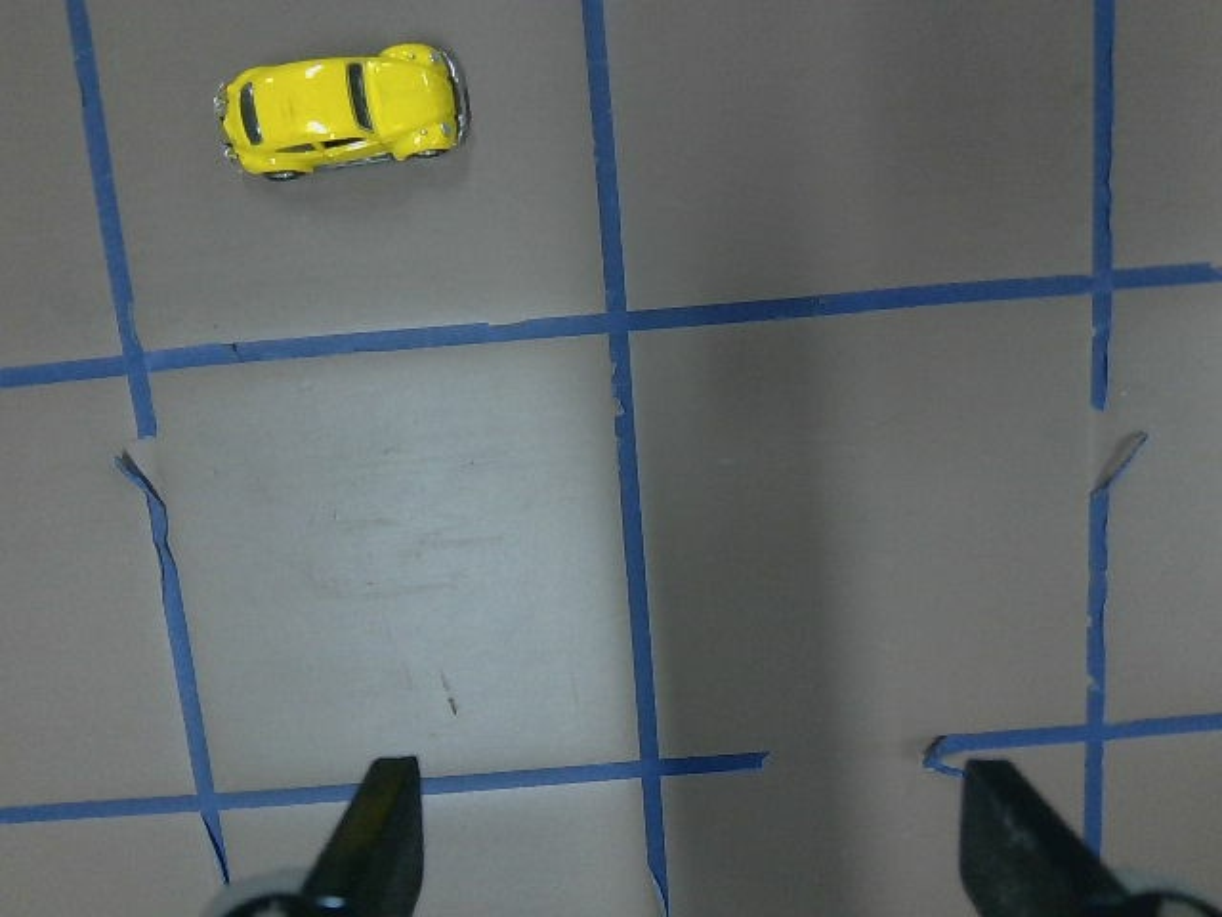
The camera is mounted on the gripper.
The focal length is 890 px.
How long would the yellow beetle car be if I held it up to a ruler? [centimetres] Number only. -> 11.4
